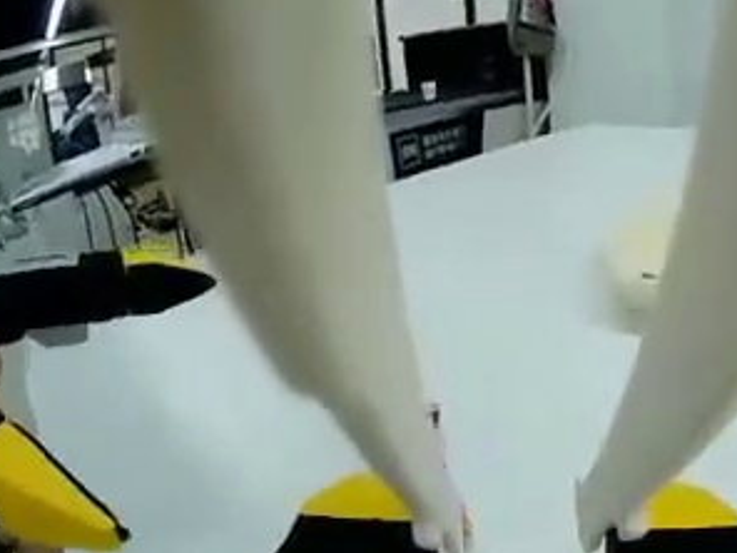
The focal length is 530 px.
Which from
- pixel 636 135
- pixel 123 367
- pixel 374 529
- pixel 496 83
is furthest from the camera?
pixel 496 83

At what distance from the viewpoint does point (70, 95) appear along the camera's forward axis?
164.36 inches

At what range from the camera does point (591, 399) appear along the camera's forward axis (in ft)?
0.803

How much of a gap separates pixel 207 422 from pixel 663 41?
2.566m

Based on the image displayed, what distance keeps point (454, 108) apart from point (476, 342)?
220.0 centimetres

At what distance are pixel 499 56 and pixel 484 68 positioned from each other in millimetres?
123

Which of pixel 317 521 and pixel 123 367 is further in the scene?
pixel 123 367

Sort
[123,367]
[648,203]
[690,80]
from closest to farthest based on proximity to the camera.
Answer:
[123,367] < [648,203] < [690,80]

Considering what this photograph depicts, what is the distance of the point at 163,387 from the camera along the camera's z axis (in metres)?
0.339

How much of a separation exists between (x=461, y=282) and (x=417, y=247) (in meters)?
0.105

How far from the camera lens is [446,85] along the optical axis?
2534 millimetres

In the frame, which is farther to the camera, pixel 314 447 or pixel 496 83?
pixel 496 83

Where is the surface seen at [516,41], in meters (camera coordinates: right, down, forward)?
(0.725, -1.228, 2.459)

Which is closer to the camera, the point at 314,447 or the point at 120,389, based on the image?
the point at 314,447

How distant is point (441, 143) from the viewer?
7.795 feet

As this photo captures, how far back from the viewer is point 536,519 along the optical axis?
185 mm

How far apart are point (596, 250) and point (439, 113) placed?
2026 millimetres

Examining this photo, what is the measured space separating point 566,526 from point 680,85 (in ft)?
8.936

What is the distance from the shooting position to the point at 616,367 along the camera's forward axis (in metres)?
0.265

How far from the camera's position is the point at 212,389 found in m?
0.327

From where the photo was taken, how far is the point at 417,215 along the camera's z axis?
61.4 centimetres

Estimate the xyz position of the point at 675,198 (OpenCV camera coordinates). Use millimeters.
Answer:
(347, -88, 519)

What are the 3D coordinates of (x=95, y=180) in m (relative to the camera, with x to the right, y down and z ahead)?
(-0.424, -0.130, 0.714)
